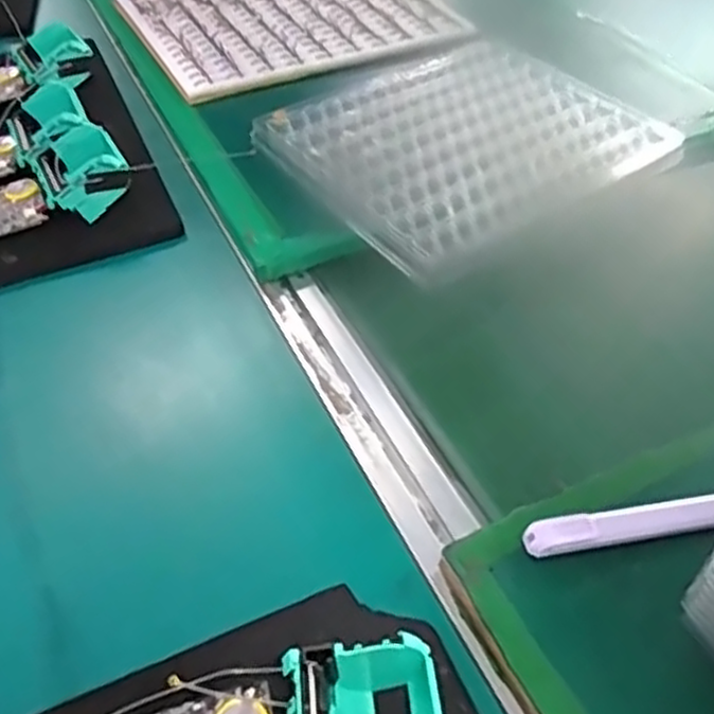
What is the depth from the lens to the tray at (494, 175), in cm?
64.9
